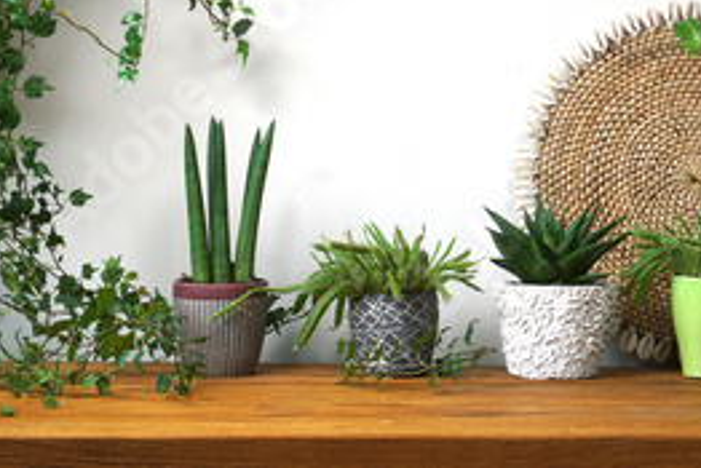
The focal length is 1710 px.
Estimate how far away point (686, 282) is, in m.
1.907
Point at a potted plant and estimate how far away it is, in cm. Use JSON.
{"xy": [218, 263], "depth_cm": 189.7}
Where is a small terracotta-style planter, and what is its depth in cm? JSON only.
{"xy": [223, 332], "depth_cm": 186.1}
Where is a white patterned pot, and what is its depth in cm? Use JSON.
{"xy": [555, 330], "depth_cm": 187.0}
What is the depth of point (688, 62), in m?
2.038
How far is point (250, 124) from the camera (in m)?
2.035
